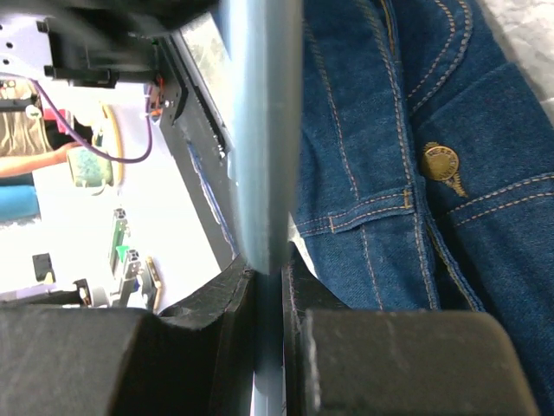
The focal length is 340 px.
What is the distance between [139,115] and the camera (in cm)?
63.9

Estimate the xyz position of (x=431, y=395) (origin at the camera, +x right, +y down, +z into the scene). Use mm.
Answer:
(13, 16, 29)

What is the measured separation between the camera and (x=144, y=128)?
63.2 centimetres

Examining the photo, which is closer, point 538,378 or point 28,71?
point 538,378

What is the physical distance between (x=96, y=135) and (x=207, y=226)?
0.62 meters

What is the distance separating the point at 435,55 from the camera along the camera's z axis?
0.16 m

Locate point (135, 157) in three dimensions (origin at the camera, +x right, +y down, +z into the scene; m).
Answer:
(-0.310, -0.103, 0.706)

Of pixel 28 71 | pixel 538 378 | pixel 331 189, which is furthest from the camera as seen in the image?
pixel 28 71

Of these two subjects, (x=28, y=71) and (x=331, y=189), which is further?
(x=28, y=71)

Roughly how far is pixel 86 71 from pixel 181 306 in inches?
18.08

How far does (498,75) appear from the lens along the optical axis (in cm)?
14.6

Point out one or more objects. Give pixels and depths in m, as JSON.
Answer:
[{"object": "brass button", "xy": [441, 162], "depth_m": 0.160}]

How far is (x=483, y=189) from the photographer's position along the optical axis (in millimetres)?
150

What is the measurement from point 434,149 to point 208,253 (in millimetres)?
371

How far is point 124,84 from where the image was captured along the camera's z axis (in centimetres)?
69.4

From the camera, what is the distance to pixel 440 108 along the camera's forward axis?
6.20 inches

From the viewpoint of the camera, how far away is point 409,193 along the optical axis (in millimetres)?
154

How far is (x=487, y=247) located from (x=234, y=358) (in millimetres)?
127
